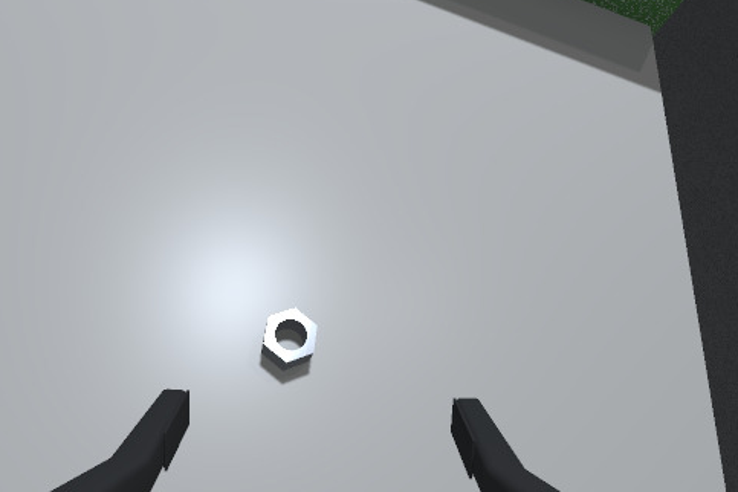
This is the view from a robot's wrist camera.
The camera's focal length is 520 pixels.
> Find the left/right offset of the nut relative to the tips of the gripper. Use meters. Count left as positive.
0.018
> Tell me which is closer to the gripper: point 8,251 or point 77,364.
point 77,364
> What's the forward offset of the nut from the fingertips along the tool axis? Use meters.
0.198
